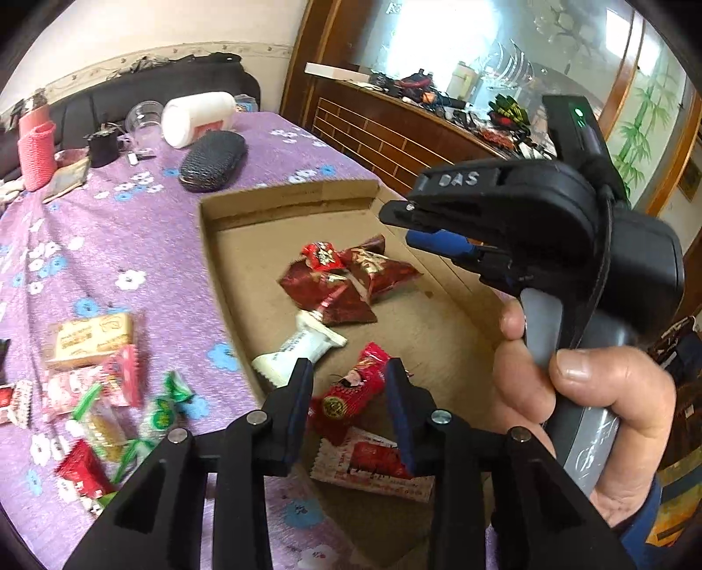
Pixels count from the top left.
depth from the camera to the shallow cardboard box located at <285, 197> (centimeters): 24.6
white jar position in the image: <198, 116>
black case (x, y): <213, 160>
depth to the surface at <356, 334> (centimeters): 19.5
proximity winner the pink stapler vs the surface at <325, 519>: Pink stapler not visible
